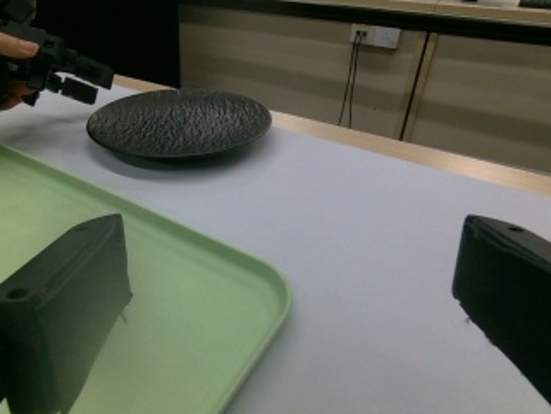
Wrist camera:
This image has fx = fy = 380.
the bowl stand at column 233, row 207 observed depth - Not in view.
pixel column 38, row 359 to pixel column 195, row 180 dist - 30.9 cm.
